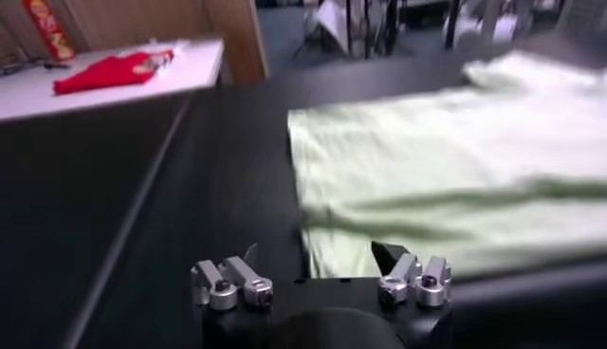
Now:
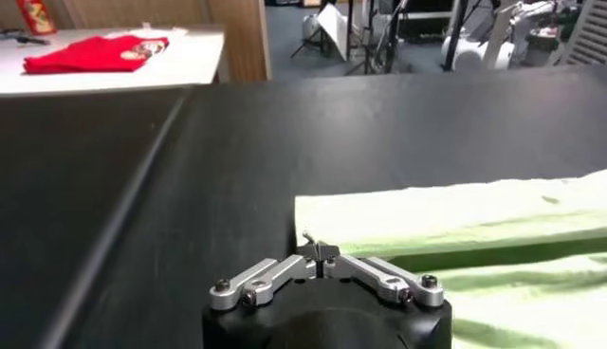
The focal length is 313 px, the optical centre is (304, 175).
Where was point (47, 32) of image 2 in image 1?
[69, 57]
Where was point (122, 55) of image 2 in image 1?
[134, 70]
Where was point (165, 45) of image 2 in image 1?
[171, 56]
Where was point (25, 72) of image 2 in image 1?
[54, 94]
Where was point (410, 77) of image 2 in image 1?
[388, 61]
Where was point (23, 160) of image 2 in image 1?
[64, 163]
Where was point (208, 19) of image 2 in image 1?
[208, 29]
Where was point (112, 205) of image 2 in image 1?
[137, 188]
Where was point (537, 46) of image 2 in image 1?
[541, 19]
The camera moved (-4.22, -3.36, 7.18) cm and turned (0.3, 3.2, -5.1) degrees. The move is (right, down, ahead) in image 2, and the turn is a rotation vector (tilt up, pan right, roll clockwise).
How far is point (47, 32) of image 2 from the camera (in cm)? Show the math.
Same point in image 1: (69, 57)
Lens distortion: small
With the camera's turn undone = (69, 57) rotated by (-0.3, -3.2, 5.1) degrees = (53, 32)
Disparity in x = 53 − 47 = 6 px, too small to triangulate
Depth ≈ 98.8 cm
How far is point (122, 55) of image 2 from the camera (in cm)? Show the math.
Same point in image 1: (134, 70)
Lens distortion: small
With the camera's turn undone = (134, 70) rotated by (-0.3, -3.2, 5.1) degrees = (121, 53)
Disparity in y = 53 − 55 = -2 px, too small to triangulate
Depth ≈ 72.1 cm
